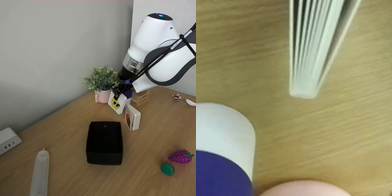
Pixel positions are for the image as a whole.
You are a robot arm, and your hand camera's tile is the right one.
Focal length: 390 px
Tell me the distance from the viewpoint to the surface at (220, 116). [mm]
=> ~318 millimeters
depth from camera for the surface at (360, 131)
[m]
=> ~0.336 meters
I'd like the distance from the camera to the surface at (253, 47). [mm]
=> ~297 millimeters
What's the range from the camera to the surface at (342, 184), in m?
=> ~0.376 meters
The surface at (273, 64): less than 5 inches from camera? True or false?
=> false
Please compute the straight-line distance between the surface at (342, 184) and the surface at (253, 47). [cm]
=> ~16.0 centimeters
